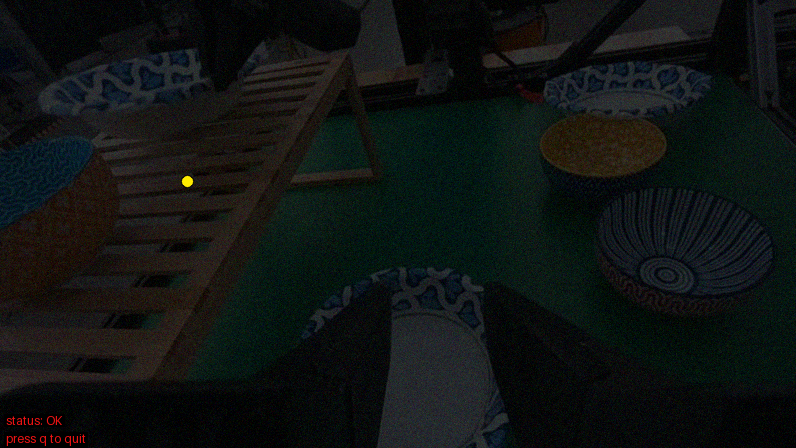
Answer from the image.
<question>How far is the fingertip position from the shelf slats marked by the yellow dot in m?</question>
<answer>0.271</answer>
